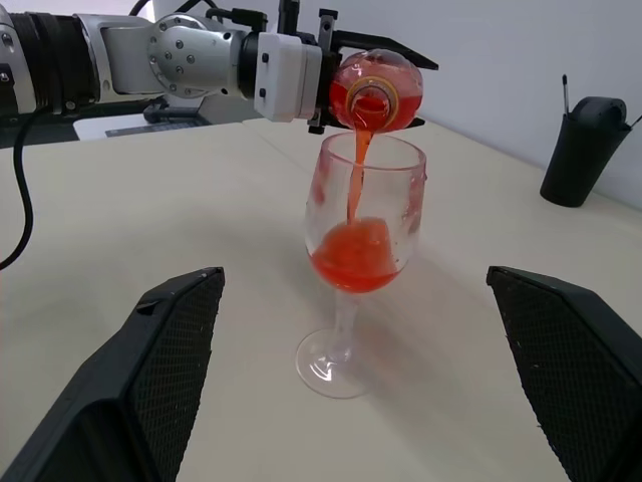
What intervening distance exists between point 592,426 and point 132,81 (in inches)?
13.04

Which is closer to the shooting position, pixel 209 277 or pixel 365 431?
pixel 209 277

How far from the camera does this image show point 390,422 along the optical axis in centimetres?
28.3

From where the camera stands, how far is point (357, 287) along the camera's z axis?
0.807 feet

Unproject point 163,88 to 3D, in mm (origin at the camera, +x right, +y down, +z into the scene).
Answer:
(-118, -118, 306)

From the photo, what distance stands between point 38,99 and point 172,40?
3.93 inches

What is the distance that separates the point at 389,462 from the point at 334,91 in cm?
24.5

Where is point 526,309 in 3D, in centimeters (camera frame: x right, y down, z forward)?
(4.7, 1.5, 8.7)

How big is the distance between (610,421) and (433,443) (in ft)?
0.789

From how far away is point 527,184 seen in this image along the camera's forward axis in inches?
25.63

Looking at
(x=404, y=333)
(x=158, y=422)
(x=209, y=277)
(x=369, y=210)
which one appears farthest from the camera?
(x=404, y=333)

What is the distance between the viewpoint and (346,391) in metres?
0.301

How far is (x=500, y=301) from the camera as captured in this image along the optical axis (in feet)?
0.325

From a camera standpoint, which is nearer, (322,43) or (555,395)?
(555,395)

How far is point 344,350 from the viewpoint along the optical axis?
33.1 cm

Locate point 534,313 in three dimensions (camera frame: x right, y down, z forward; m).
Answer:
(0.047, 0.016, 0.084)

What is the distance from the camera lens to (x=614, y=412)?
6.1cm

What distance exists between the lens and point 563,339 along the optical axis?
2.89 inches

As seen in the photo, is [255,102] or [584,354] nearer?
[584,354]

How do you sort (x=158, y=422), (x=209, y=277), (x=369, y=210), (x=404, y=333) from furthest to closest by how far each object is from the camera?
(x=404, y=333)
(x=369, y=210)
(x=209, y=277)
(x=158, y=422)

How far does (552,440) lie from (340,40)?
27.6 centimetres

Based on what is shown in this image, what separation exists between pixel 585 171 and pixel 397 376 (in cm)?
45.4

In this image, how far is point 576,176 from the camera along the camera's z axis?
0.566 meters
